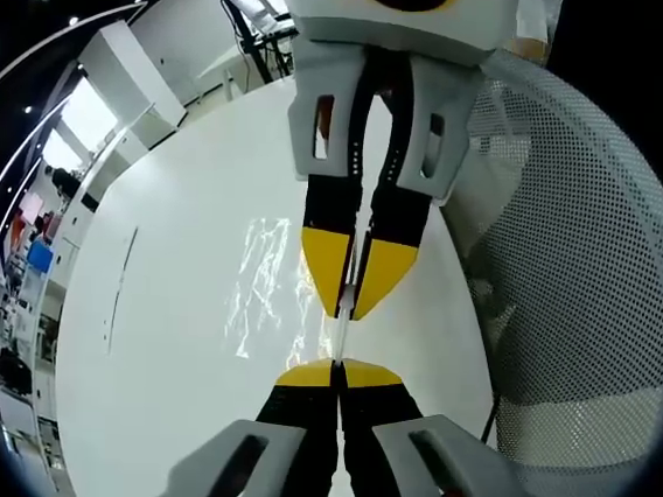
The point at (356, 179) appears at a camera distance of 4in.
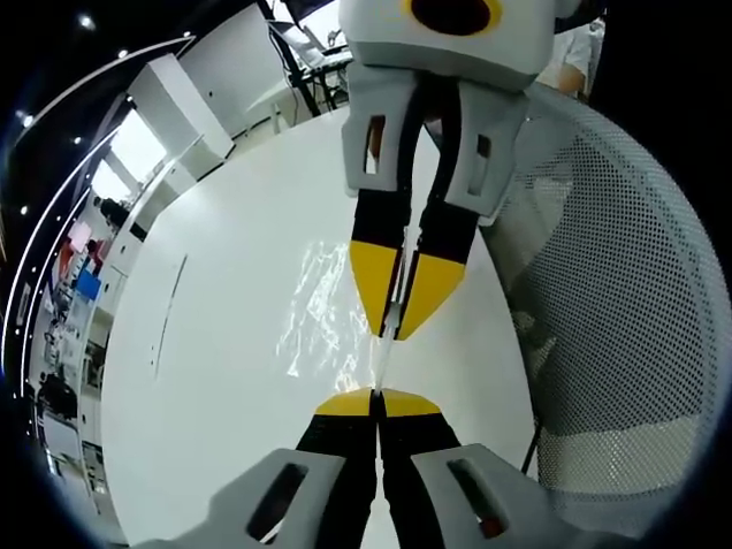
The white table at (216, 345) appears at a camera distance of 12in.
